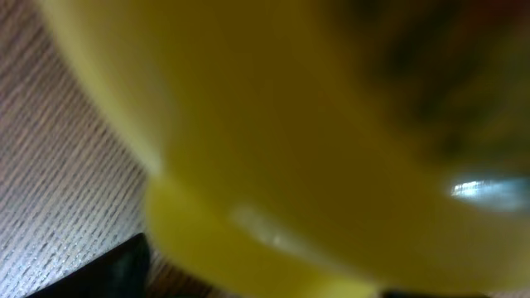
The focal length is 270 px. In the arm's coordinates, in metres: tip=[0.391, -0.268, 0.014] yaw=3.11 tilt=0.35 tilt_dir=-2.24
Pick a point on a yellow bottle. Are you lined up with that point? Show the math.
Yellow bottle: pixel (301, 206)
Spot straight below the gripper: (254, 229)
Offset right in the picture ≈ 0.018 m
Offset up in the picture ≈ 0.009 m
Picture right, in the arm's axes = (cos(yaw), sin(yaw)) = (cos(3.11), sin(3.11)) = (-1.000, 0.032)
Picture up, in the arm's axes = (-sin(yaw), cos(yaw)) = (-0.032, -1.000)
Move = offset right * picture right + offset up * picture up = 0.018 * (-1.000, 0.032) + 0.009 * (-0.032, -1.000) = (-0.018, -0.008) m
Target = tip + move = (0.391, -0.268) + (-0.018, -0.008) = (0.373, -0.276) m
Distance to move = sqrt((-0.018)^2 + (-0.008)^2) = 0.01970 m
Lined up (within 0.02 m)? 0.01970 < 0.02, so yes
